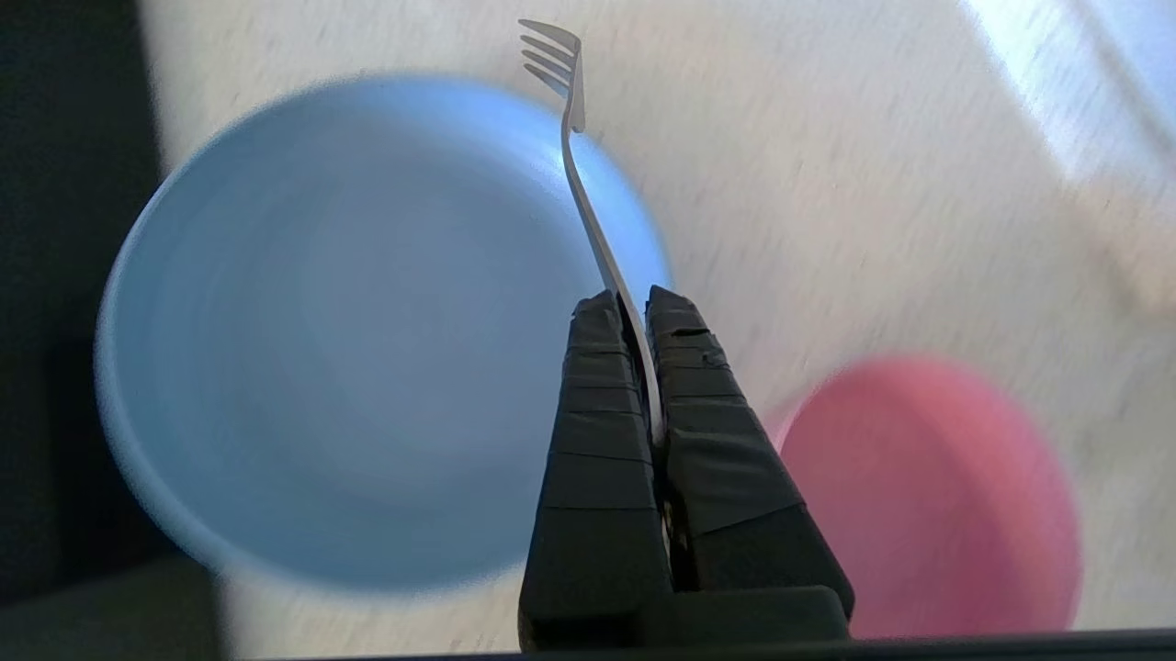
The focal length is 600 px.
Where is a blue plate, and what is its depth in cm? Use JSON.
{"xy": [322, 349], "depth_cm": 23.2}
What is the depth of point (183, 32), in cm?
26.8
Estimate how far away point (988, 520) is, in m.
0.207
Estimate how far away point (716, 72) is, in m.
0.307
